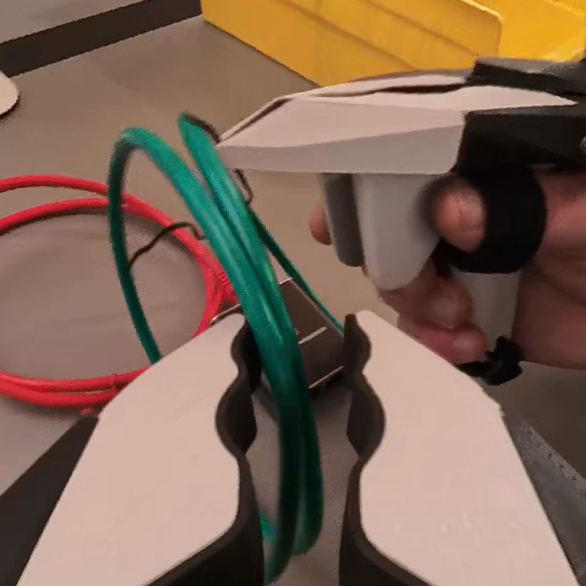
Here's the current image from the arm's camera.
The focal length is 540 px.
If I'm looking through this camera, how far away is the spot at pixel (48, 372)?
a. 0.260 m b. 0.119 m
a. 0.260 m
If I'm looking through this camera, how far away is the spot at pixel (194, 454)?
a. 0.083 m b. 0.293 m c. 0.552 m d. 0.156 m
a. 0.083 m
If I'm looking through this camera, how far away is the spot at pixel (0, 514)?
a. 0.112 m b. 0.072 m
b. 0.072 m
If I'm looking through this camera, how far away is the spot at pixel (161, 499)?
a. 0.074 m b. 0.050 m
a. 0.074 m
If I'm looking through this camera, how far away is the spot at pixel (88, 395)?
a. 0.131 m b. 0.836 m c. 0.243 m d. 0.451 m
c. 0.243 m
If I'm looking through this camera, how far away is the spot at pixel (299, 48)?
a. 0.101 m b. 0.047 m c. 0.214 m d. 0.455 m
d. 0.455 m
